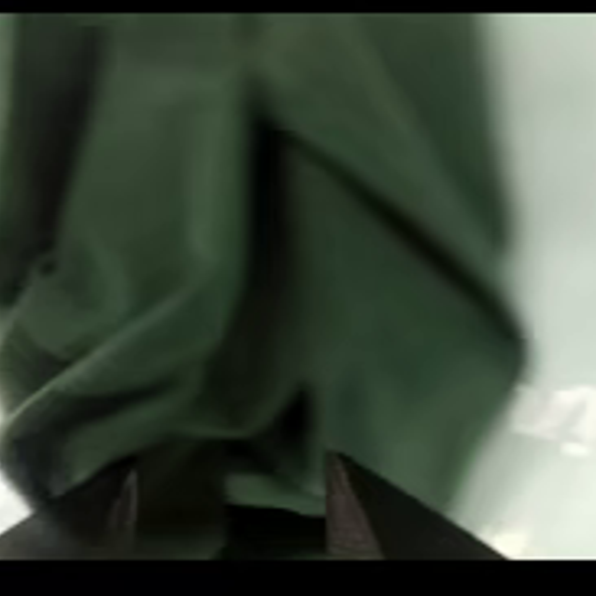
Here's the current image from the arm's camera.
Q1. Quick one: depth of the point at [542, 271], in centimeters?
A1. 22.0

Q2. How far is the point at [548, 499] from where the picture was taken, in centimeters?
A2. 23.6

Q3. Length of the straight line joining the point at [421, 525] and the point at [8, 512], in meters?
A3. 0.421

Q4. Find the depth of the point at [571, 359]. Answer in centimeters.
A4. 22.1

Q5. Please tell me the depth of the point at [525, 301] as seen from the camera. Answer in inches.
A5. 8.9

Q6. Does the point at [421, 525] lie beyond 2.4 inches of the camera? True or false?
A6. true

